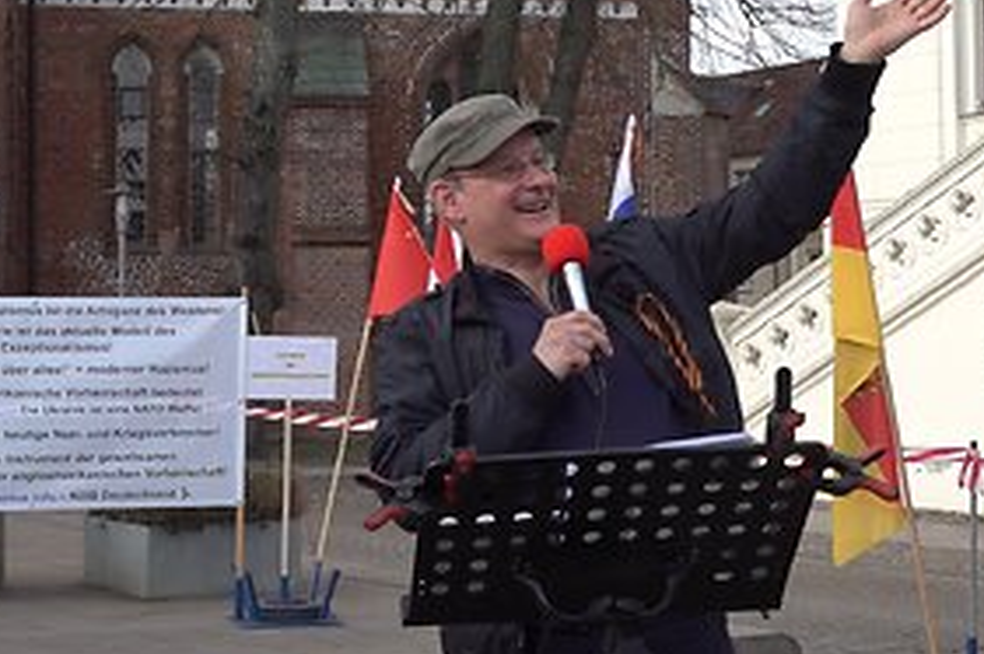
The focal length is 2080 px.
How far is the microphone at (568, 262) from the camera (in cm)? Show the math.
Edge pixels: (571, 223), (572, 309)
Real size parallel to the image plane ≈ 13.6 cm
Size in pixels = √((572 - 571)² + (309 - 223)²) = 86 px
Distance = focal length × real size / size in pixels = 2080 × 13.6 / 86 = 328.9 cm
